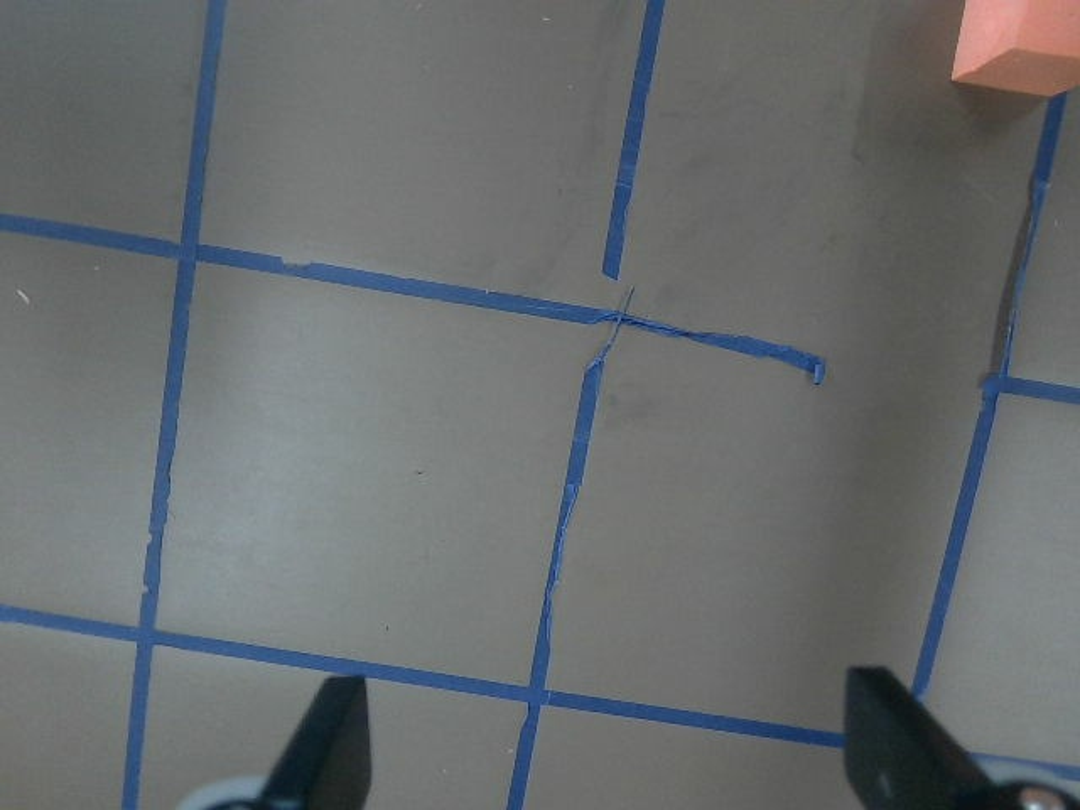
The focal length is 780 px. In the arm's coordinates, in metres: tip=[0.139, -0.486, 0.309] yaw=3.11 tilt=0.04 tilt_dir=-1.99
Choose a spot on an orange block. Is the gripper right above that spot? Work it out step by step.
Orange block: at (1020, 43)
Spot straight below the gripper: (560, 470)
Error right in the picture ≈ 0.229 m
Error up in the picture ≈ 0.216 m
Picture right, in the arm's axes = (cos(yaw), sin(yaw)) = (cos(3.11), sin(3.11)) = (-1.000, 0.032)
Picture up, in the arm's axes = (-sin(yaw), cos(yaw)) = (-0.032, -1.000)
Move = error right × picture right + error up × picture up = 0.229 × (-1.000, 0.032) + 0.216 × (-0.032, -1.000) = (-0.236, -0.209) m
Goal = tip + move = (0.139, -0.486) + (-0.236, -0.209) = (-0.097, -0.695) m
Distance to move = √((-0.236)² + (-0.209)²) = 0.315 m
Lined up (within 0.02 m)? 0.315 ≥ 0.02, so no
